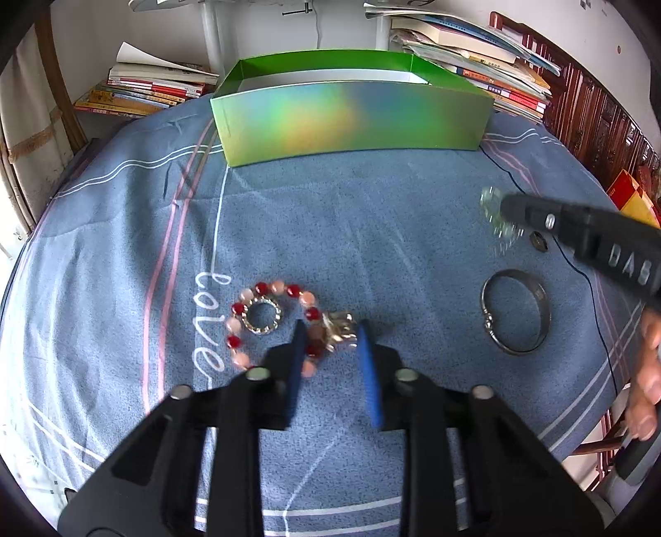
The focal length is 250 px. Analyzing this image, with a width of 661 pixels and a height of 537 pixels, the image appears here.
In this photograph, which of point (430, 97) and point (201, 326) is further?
point (430, 97)

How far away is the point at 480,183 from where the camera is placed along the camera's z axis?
0.677ft

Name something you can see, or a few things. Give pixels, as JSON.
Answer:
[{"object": "silver bangle", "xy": [515, 317]}]

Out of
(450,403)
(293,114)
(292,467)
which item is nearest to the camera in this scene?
(450,403)

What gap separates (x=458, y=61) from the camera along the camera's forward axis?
0.270m

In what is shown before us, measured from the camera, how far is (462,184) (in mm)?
204

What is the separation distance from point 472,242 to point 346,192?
104 millimetres

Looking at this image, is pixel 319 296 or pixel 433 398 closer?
pixel 433 398

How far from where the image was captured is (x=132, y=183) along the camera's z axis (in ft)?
0.687

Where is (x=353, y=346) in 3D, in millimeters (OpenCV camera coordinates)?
(12, 43, 126)

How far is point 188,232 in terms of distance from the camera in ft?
0.559

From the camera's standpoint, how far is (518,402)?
9.9cm

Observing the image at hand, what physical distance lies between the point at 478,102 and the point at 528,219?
0.164m

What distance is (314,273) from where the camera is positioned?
0.152 metres

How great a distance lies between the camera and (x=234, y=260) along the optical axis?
157 millimetres

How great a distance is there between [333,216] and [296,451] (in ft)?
0.489

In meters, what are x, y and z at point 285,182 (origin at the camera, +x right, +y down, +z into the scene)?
(-0.037, -0.066, 0.201)

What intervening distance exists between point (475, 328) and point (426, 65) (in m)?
0.365
